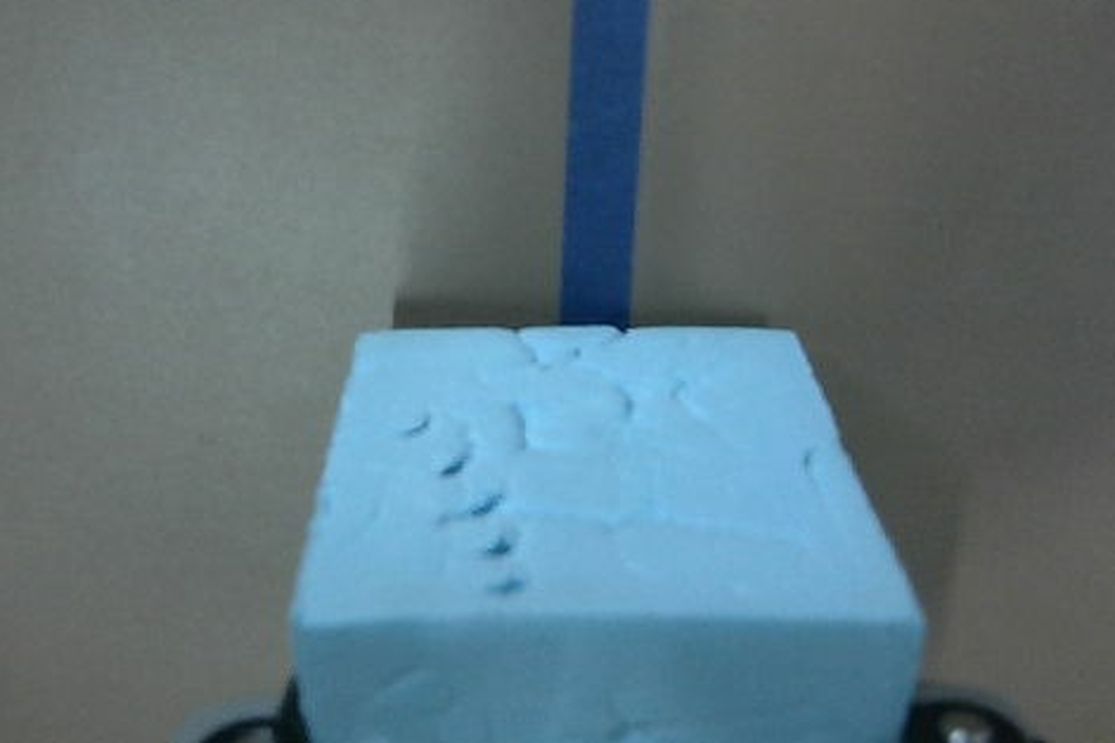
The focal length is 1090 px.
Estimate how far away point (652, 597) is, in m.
0.098
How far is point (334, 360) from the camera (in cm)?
16.1
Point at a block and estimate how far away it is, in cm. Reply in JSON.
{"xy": [600, 571], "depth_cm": 10.1}
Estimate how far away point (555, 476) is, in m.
0.116
